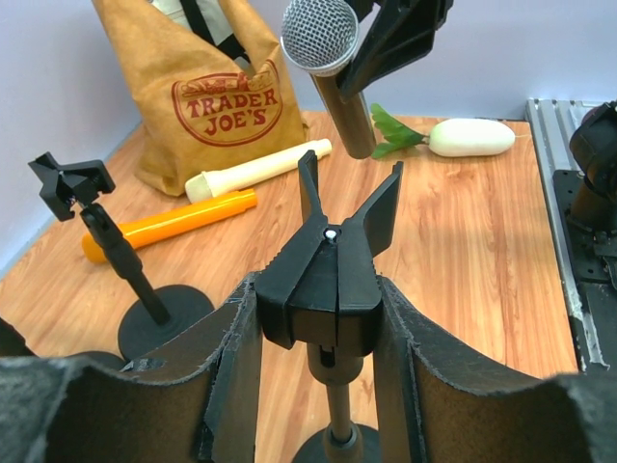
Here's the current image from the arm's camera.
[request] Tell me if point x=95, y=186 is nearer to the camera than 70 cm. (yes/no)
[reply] yes
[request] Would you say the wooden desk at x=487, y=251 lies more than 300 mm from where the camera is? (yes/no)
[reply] yes
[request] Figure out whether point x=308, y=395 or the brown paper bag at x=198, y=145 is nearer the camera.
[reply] point x=308, y=395
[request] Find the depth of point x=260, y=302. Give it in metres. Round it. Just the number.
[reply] 0.12
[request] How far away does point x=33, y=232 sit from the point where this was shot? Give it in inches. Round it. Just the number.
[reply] 25
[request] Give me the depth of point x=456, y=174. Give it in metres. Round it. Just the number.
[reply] 0.62
